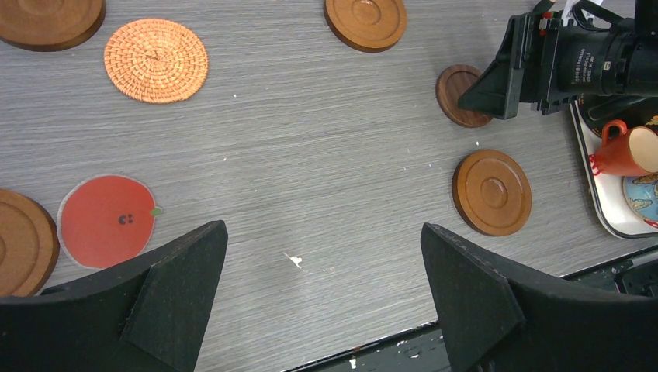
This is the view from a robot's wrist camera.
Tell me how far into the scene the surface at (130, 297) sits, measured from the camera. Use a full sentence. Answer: Looking through the camera, the surface at (130, 297) is about 7.8 cm away.
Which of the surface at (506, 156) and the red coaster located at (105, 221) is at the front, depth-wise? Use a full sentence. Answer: Comparing the surface at (506, 156) and the red coaster located at (105, 221), the smaller distance from the camera belongs to the red coaster located at (105, 221).
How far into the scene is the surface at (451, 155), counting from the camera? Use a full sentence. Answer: From the viewpoint of this photo, the surface at (451, 155) is 42.0 cm away.
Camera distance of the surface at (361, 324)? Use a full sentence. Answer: The estimated depth of the surface at (361, 324) from the camera is 34.7 cm.
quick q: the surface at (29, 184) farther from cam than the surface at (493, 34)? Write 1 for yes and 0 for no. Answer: 0
